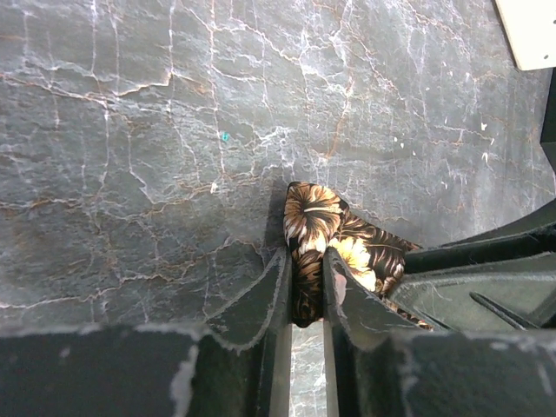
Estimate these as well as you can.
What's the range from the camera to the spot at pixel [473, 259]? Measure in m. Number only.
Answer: 0.176
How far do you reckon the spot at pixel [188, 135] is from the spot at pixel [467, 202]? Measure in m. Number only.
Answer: 0.223
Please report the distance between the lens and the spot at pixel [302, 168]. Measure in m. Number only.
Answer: 0.160
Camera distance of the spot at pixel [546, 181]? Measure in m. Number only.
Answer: 0.405
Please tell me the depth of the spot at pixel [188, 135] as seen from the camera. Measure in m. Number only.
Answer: 0.127
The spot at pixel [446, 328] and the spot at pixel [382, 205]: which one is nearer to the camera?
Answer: spot at pixel [446, 328]
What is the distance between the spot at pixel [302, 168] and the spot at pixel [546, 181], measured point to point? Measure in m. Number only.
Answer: 0.387
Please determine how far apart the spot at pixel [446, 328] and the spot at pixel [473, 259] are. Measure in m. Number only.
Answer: 0.039
